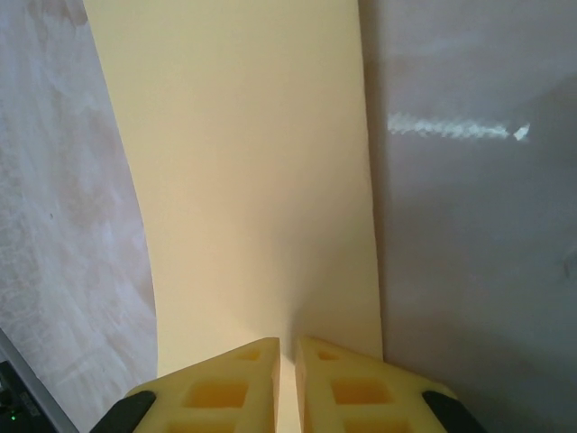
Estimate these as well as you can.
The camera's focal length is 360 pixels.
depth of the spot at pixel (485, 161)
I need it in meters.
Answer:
About 0.056 m.
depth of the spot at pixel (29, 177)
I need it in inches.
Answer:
About 8.0 in.
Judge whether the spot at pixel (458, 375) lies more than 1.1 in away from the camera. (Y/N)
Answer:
Y.
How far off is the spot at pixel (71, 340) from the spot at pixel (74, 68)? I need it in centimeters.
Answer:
About 16.8 cm.
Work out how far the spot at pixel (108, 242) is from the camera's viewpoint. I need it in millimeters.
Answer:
About 154 mm.
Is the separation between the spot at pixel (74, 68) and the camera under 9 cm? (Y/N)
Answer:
N.
